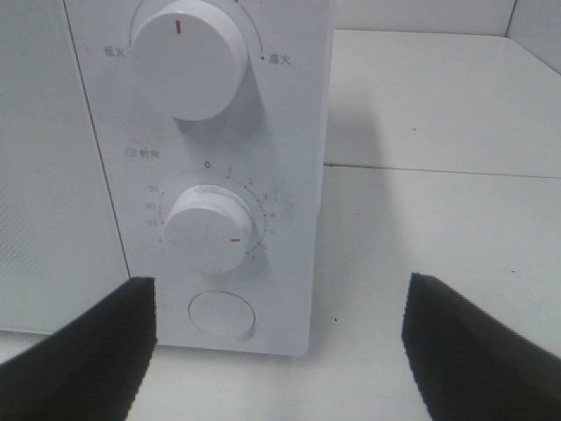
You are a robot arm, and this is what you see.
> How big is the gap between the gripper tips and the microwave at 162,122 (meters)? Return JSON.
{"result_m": 0.095}
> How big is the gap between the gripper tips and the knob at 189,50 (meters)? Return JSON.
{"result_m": 0.087}
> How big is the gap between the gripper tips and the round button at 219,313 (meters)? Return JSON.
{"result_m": 0.122}
